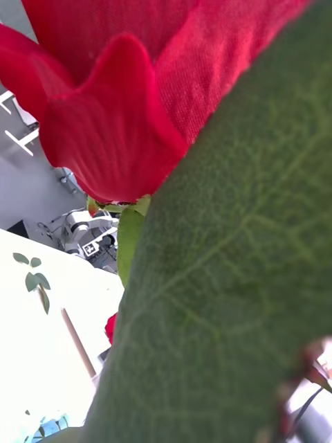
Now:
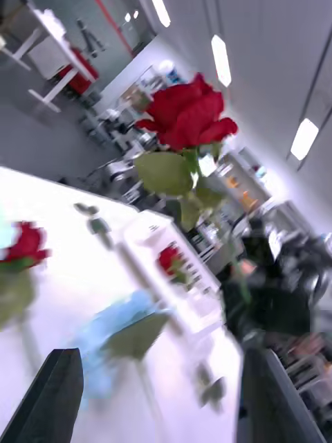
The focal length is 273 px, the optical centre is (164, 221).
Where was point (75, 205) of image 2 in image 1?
[14, 254]
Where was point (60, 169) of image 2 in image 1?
[21, 211]
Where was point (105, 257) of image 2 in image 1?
[37, 322]
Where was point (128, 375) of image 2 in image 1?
out of view
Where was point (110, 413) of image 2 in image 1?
out of view
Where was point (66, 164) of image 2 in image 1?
[29, 207]
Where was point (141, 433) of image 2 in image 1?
out of view
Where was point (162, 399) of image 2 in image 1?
out of view
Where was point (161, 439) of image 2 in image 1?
out of view
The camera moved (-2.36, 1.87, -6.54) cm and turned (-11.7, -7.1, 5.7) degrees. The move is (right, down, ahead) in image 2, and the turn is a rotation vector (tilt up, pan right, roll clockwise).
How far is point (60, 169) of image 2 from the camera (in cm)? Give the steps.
In image 1: (21, 211)
Lens distortion: small
Corrected for the turn = (21, 211) rotated by (11.7, 7.1, -5.7) degrees = (56, 169)
Shift in x = 56 - 60 = -4 px, too small to triangulate
Estimated depth ≈ 290.9 cm
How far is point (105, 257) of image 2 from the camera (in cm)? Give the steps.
In image 1: (37, 322)
Lens distortion: small
Corrected for the turn = (37, 322) rotated by (11.7, 7.1, -5.7) degrees = (88, 268)
Shift in x = 88 - 105 = -17 px
Pixels from centre = 88 - 164 = -76 px
Depth = (focal length * move right - pixels from centre * move ahead) / shift = (273 * (-2.36) - (-76) * (-6.54)) / (-17) = (-644.28 - 497.04) / (-17) = -1141.32 / (-17) = 67.1 cm
